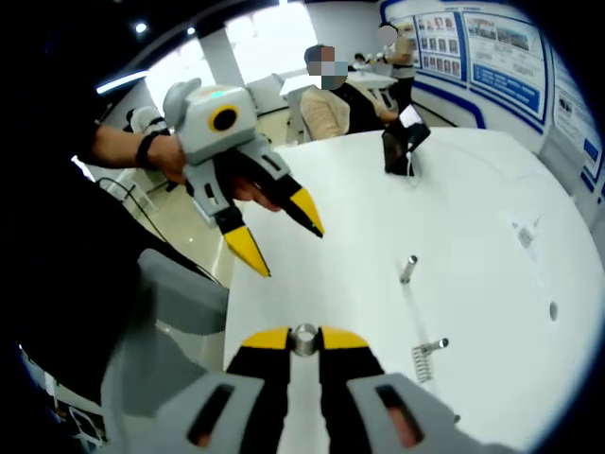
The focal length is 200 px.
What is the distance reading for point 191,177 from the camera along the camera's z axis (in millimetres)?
157

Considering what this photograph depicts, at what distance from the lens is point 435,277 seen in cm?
24.6

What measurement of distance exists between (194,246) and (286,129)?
7.231ft

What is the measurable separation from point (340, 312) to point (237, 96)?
274 mm

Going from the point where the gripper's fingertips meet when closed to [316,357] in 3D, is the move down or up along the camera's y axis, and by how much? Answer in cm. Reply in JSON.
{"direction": "down", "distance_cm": 9.7}

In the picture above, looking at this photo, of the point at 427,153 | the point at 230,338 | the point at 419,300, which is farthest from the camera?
the point at 427,153

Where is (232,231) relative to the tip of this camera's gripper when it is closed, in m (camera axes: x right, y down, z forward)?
(-0.065, -0.064, 0.032)

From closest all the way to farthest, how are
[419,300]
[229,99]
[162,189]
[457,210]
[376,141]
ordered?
[229,99] → [419,300] → [457,210] → [376,141] → [162,189]

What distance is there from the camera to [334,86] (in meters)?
0.769

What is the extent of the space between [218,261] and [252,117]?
1472 mm

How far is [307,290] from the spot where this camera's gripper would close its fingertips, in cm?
16.2

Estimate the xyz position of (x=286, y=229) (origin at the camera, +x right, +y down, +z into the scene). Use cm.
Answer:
(-3.6, -1.0, 37.5)

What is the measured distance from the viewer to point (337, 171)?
0.460 m

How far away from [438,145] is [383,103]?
1.492 metres

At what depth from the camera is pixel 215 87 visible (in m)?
0.126

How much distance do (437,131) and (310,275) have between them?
657 mm

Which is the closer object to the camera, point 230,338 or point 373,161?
point 230,338

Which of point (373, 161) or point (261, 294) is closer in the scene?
point (261, 294)

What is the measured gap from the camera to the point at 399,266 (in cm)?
27.4

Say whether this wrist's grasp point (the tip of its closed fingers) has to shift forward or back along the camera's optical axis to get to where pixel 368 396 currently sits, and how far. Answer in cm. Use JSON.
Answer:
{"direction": "back", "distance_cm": 8.1}

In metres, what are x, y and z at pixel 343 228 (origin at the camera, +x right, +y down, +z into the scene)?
(0.067, -0.011, 0.345)

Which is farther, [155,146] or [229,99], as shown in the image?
[155,146]

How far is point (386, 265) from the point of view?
0.282m

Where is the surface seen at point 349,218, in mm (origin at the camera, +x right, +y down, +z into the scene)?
(80, -30, 357)

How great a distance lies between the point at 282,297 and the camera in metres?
0.288

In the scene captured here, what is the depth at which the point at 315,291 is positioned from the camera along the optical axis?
28.3 cm

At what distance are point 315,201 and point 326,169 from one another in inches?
4.74
